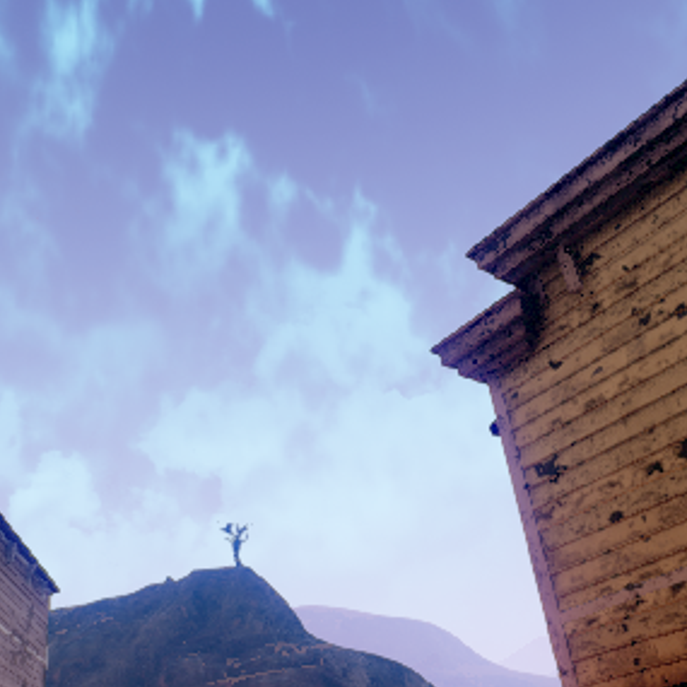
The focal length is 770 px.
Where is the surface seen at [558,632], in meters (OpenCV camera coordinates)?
(2.00, 2.66, 6.93)

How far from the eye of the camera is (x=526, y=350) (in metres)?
7.90

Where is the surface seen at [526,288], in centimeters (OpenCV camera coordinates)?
(206, -62, 833)

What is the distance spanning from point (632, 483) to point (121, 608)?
62231mm

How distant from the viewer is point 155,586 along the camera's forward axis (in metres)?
64.4

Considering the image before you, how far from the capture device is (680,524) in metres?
6.18

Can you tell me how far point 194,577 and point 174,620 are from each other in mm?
4664

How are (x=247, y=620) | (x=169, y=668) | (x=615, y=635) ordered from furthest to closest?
(x=247, y=620), (x=169, y=668), (x=615, y=635)

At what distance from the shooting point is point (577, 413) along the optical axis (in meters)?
7.26

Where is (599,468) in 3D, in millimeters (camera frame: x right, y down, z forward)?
(2404, 1170, 6939)

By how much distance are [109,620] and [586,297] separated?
59916mm

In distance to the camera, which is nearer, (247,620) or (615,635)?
(615,635)

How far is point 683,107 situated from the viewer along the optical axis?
6.58 m

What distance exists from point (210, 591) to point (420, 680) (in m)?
17.4

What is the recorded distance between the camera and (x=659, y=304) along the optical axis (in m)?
6.75

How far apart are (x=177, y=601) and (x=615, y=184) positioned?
59.4m

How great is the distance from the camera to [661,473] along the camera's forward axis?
21.0 ft

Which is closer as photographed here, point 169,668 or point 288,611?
point 169,668

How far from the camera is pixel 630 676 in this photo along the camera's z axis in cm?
629

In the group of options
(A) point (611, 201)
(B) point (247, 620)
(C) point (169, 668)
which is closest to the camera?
(A) point (611, 201)

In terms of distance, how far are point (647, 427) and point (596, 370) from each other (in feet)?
2.68

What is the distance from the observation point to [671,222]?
268 inches
